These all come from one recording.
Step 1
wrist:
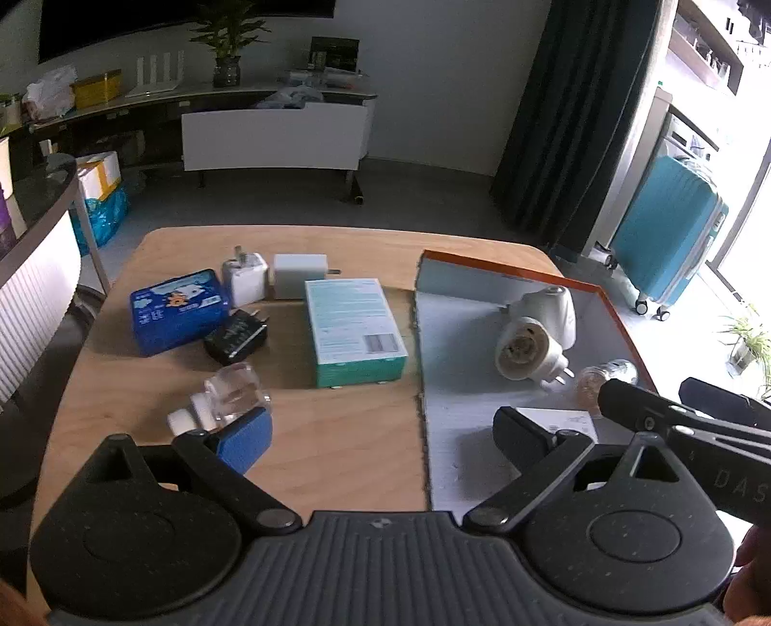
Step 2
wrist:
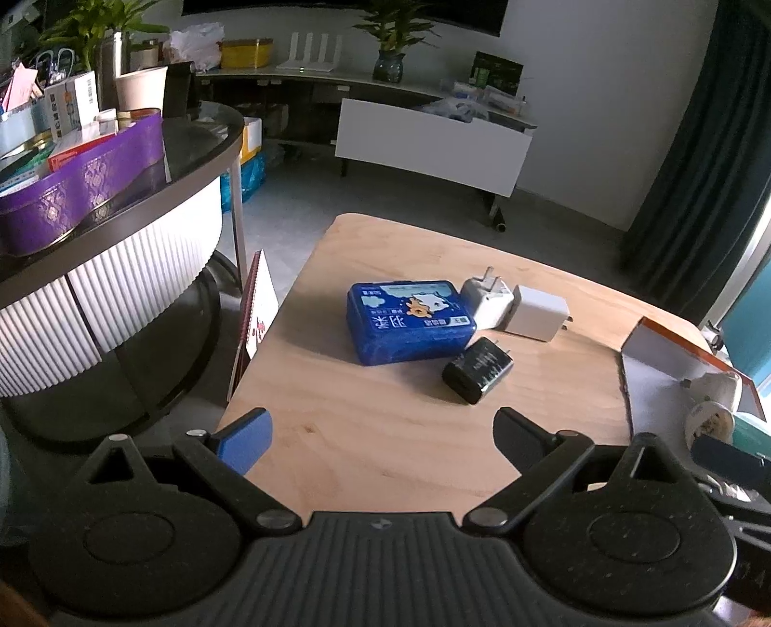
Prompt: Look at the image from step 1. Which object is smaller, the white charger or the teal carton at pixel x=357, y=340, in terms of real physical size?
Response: white charger

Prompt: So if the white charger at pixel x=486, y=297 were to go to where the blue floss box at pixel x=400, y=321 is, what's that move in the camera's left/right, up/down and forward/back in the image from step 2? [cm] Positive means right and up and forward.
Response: -6.8, -1.9, -2.4

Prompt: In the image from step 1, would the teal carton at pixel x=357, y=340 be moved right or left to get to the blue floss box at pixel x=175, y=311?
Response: left

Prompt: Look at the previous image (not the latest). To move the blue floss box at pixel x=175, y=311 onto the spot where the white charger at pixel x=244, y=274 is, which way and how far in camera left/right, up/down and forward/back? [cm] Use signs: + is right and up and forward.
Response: +4.9, +3.3, +3.6

